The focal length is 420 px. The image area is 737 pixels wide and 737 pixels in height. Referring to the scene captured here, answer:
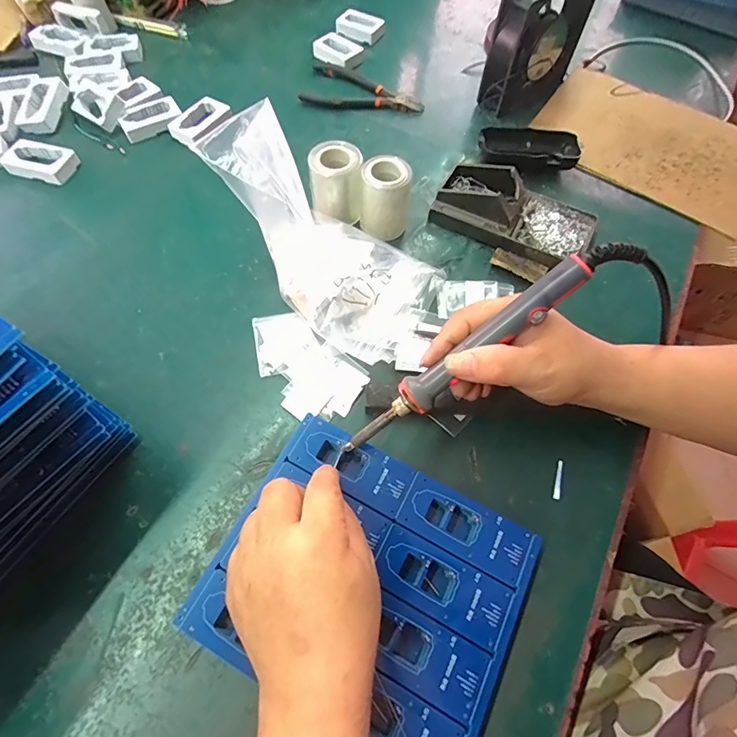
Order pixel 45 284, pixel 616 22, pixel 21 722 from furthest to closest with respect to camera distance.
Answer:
pixel 616 22
pixel 45 284
pixel 21 722

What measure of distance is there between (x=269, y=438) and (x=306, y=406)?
3.9cm

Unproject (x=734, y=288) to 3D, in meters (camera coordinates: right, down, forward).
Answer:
(0.949, -0.206, 1.093)

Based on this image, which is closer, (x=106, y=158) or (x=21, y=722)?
(x=21, y=722)

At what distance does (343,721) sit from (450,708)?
0.085 metres

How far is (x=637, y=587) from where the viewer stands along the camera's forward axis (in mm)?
431

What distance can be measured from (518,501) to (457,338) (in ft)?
0.467

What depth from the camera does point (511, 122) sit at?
537 mm

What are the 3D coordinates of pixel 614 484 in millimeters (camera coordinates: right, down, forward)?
(193, 91, 332)

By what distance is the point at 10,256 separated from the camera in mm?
417

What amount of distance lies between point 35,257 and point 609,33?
34.53 inches

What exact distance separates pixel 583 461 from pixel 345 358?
0.692 feet

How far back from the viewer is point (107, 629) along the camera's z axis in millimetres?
280

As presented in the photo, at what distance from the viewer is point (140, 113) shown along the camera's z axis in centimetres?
50.4

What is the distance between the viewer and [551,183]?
1.568 ft

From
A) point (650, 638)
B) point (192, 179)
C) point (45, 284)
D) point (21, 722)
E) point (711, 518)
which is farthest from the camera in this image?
point (711, 518)

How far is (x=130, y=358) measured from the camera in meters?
0.371

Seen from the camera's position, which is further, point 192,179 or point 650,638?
point 192,179

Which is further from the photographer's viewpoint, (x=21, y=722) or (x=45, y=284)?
(x=45, y=284)

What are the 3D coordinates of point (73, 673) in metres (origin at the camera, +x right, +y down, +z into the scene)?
(-0.190, 0.196, 0.271)

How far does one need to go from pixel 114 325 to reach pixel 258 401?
0.156 m

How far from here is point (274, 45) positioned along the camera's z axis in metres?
0.598

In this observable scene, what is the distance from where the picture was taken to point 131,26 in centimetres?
59.0
